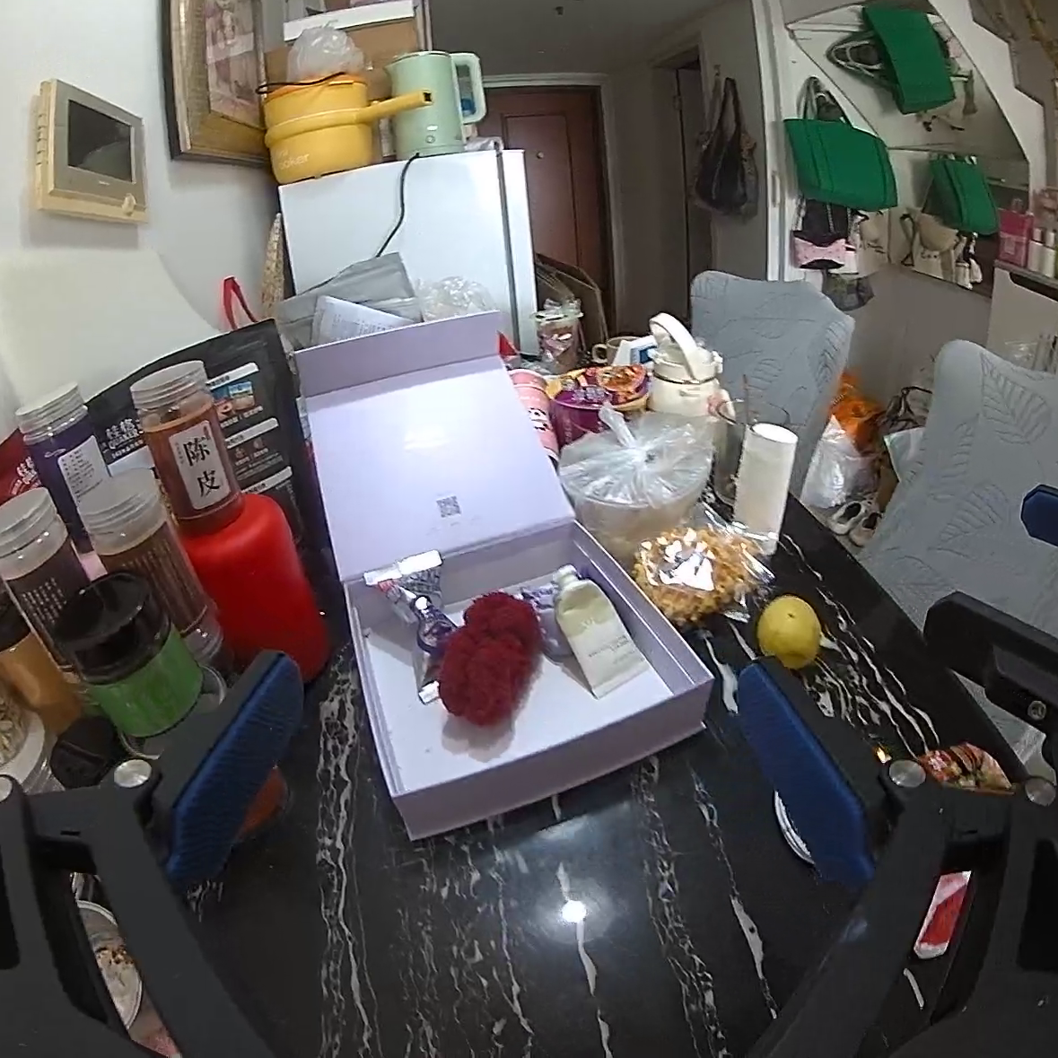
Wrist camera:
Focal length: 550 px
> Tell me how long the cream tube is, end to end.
10.1 centimeters.
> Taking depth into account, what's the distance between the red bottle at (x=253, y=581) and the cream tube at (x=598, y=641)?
Roughly 26.5 centimeters.
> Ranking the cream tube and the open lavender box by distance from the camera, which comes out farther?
My answer is the cream tube.
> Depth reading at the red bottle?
Depth: 36.9 centimeters.
